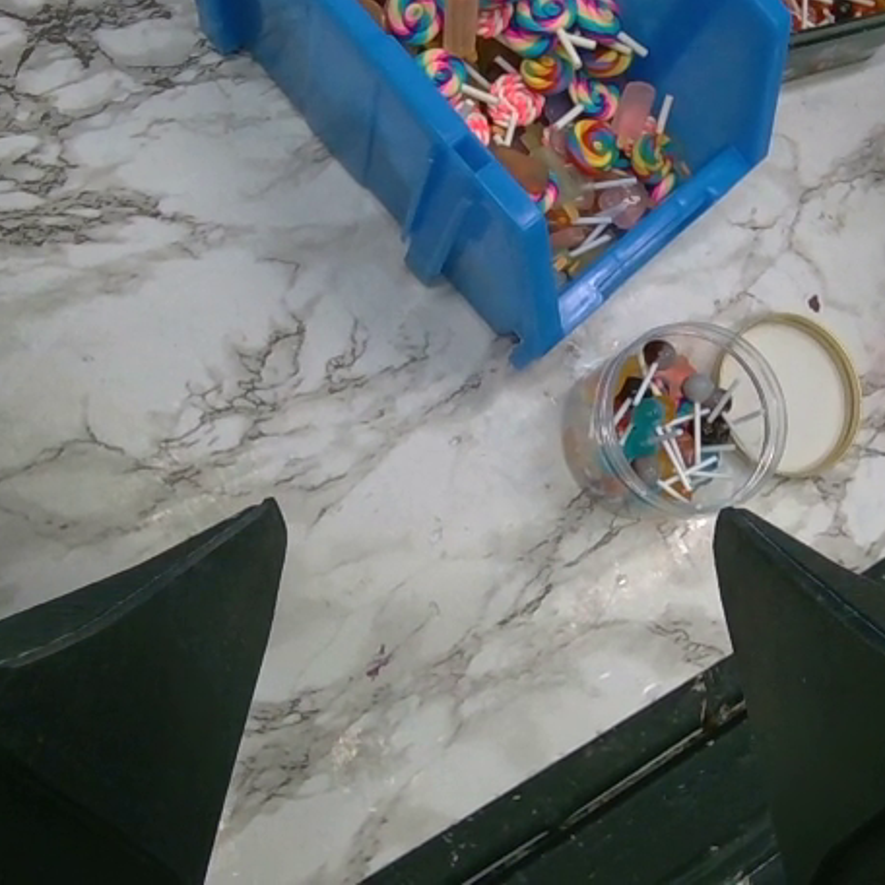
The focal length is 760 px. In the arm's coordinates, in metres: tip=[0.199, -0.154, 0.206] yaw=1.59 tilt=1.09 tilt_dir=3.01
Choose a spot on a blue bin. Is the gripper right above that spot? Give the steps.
Blue bin: at (713, 26)
Spot straight below the gripper: (390, 554)
Error right in the picture ~ 0.112 m
Error up in the picture ~ 0.212 m
Picture right, in the arm's axes = (cos(yaw), sin(yaw)) = (cos(1.59), sin(1.59)) = (-0.019, 1.000)
Picture up, in the arm's axes = (-sin(yaw), cos(yaw)) = (-1.000, -0.019)
Move = error right * picture right + error up * picture up = 0.112 * (-0.019, 1.000) + 0.212 * (-1.000, -0.019) = (-0.214, 0.108) m
Goal = tip + move = (0.199, -0.154) + (-0.214, 0.108) = (-0.015, -0.046) m
Distance to move = sqrt((-0.214)**2 + 0.108**2) = 0.240 m
Lined up (within 0.02 m)? 0.240 >= 0.02, so no
